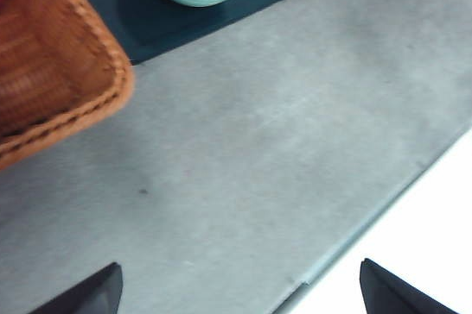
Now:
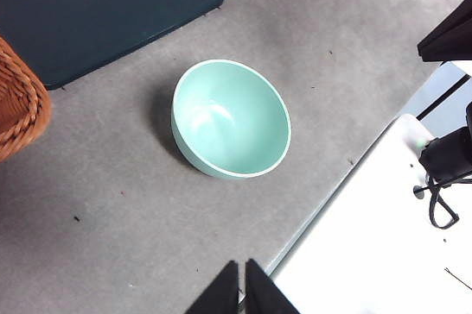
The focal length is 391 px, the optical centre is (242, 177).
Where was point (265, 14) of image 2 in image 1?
[345, 2]
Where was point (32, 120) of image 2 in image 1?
[116, 92]
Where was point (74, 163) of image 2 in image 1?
[146, 138]
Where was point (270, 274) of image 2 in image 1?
[322, 270]
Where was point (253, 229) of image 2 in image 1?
[310, 223]
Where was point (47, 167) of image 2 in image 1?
[121, 139]
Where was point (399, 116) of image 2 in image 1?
out of view
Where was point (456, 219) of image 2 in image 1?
out of view
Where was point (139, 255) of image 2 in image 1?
[198, 234]
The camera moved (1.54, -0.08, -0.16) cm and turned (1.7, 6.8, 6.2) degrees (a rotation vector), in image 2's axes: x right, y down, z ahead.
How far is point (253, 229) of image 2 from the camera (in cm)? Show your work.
Same point in image 1: (310, 223)
Lens distortion: small
With the camera's turn undone = (310, 223) rotated by (-1.7, -6.8, -6.2) degrees = (268, 229)
Disparity in x = 268 − 253 = 15 px
Pixels from centre = 268 − 242 = 26 px
Depth = (focal length × move right − pixels from centre × move ahead) ÷ disparity = (391 × 1.54 − 26 × (-0.16)) ÷ 15 = (602.14 − (-4.16)) ÷ 15 = 606.3 ÷ 15 = 40.4 cm
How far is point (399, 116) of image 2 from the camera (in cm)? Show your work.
Same point in image 1: out of view, so can't triangulate
Depth ≈ 55.3 cm
